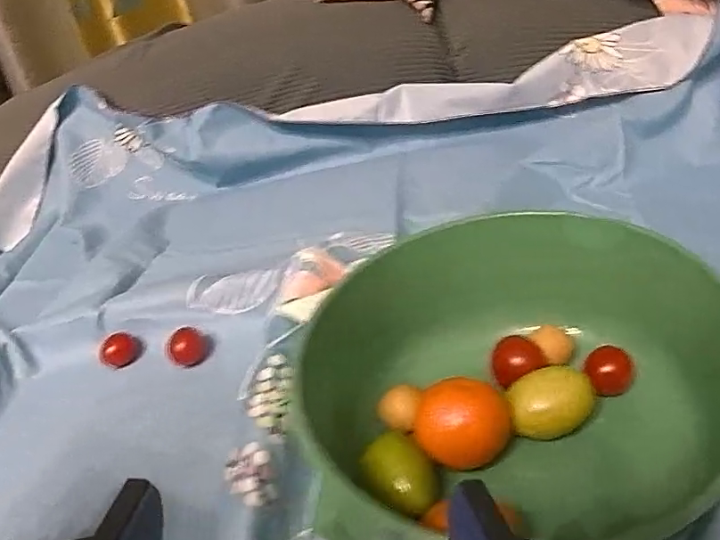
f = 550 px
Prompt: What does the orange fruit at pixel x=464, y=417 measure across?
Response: 1.8 inches.

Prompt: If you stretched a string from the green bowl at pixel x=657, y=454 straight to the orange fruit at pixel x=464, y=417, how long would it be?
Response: 4.0 inches.

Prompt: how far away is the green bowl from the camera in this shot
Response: 8.7 inches.

